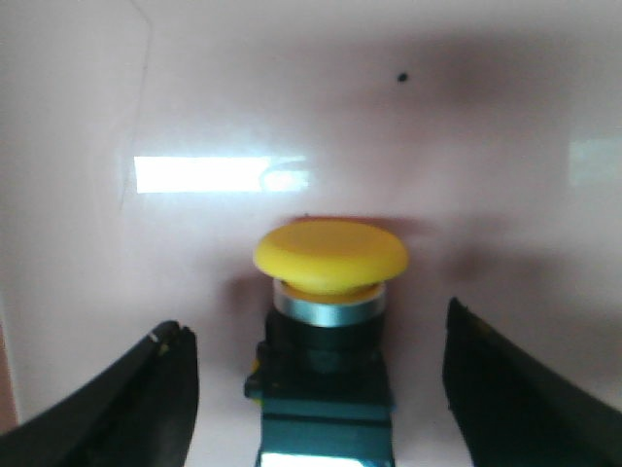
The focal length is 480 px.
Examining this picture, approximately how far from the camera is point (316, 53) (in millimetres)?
133

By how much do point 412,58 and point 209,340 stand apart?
10.2cm

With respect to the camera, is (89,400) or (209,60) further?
(209,60)

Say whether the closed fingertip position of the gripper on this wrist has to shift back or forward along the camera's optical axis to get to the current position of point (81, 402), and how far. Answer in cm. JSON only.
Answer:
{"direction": "back", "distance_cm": 3.7}

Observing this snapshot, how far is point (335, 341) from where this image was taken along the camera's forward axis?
0.11 meters

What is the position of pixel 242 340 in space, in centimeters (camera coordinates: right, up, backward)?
(-2.0, -3.7, -14.9)

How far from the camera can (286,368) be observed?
0.12 metres

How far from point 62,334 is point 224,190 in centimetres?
6.9

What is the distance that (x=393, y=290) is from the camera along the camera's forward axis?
0.14 m

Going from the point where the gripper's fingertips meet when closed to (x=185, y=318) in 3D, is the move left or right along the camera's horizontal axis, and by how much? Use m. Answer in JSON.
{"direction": "left", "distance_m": 0.041}

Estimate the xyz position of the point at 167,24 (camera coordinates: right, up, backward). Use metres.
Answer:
(-0.039, 0.055, -0.133)

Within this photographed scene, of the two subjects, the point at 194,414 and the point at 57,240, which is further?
the point at 57,240

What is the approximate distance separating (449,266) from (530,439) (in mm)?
71

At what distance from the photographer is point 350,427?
4.53 inches

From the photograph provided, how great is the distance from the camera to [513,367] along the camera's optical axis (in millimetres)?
86

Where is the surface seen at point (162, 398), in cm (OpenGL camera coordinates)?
(-2.9, -3.5, -9.5)

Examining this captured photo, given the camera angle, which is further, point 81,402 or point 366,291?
point 366,291

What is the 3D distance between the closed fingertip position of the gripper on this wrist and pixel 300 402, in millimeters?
13

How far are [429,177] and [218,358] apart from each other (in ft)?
0.28

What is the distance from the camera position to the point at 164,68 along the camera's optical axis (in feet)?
0.45

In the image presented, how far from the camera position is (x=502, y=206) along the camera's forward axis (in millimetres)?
138

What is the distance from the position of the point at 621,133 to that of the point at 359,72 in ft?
0.24

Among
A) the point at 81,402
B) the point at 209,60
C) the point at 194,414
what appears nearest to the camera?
the point at 81,402

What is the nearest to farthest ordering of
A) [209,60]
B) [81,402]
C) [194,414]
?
[81,402]
[194,414]
[209,60]

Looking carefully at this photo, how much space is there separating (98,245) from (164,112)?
0.149ft

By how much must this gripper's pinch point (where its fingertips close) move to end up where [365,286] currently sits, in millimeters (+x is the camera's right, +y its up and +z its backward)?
(11, 16, 1)

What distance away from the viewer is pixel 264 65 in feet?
0.44
